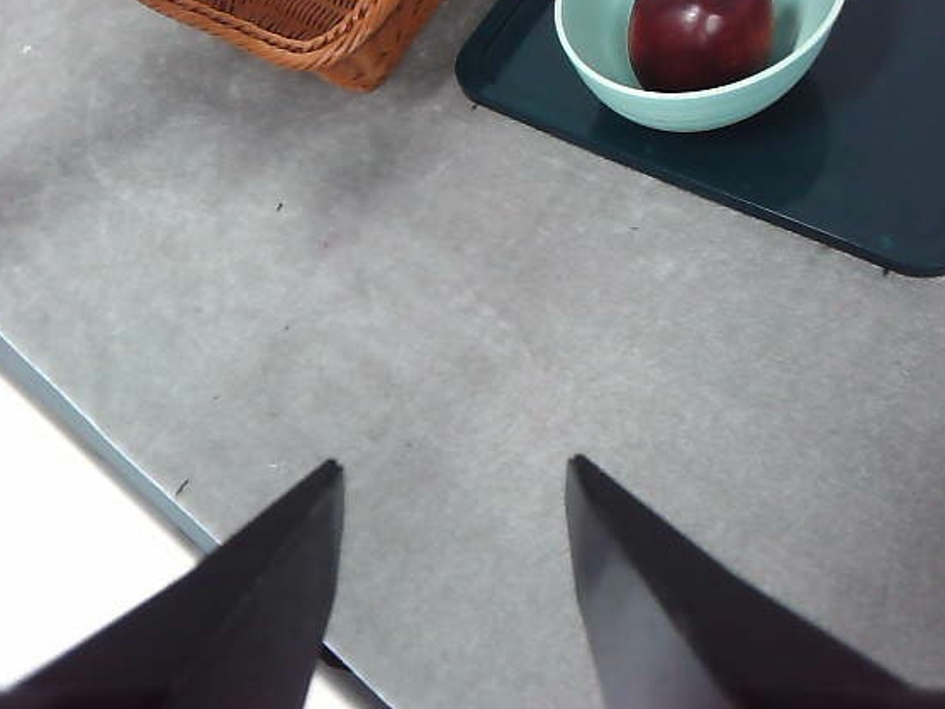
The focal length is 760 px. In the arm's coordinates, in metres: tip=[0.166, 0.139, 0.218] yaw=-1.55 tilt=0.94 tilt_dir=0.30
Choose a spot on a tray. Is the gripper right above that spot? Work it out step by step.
Tray: pixel (877, 150)
Going straight down, the gripper lands at: (639, 627)
Gap right in the picture ≈ 0.123 m
Gap up in the picture ≈ 0.184 m
Picture right, in the arm's axes = (cos(yaw), sin(yaw)) = (cos(-1.55), sin(-1.55)) = (0.021, -1.000)
Picture up, in the arm's axes = (-sin(yaw), cos(yaw)) = (1.000, 0.021)
Move = gap right · picture right + gap up · picture up = 0.123 · (0.021, -1.000) + 0.184 · (1.000, 0.021) = (0.187, -0.119) m
New position = tip + move = (0.166, 0.139) + (0.187, -0.119) = (0.353, 0.020) m
Distance to move = √(0.187² + (-0.119)²) = 0.222 m
Lined up (within 0.02 m)? 0.222 ≥ 0.02, so no
